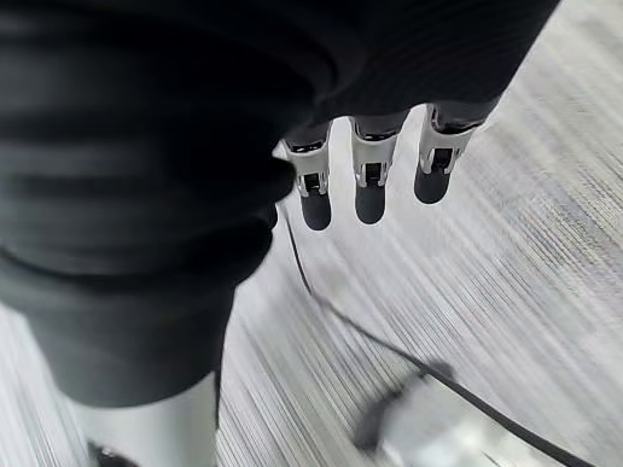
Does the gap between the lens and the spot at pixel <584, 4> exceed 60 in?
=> no
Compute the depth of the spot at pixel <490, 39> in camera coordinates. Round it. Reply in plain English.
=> Looks like 3 in.
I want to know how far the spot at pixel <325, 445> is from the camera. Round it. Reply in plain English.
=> 23 in, roughly.
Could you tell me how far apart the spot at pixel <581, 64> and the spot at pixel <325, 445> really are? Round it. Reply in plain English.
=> My estimate is 29 in.
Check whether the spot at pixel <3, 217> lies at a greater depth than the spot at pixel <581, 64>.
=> no
